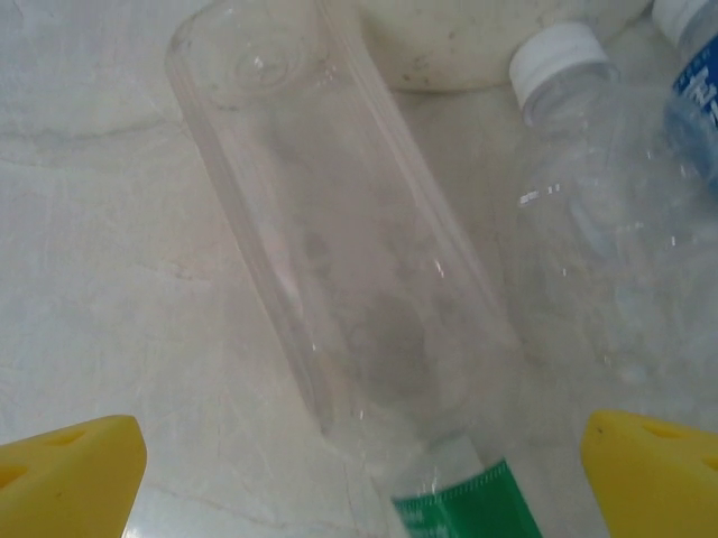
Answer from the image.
Mirror this picture across its vertical midline: is the white-capped bottle at (x=583, y=202) now right or left of centre?
Answer:
left
Suppose the image is rotated so its right edge becomes the top edge. Would the blue-labelled bottle at (x=698, y=101) be below or above the white-capped bottle at (x=583, y=202)?
Answer:
above
Should the camera pan left to bring the blue-labelled bottle at (x=698, y=101) to the centre of the shot?
Answer:
no
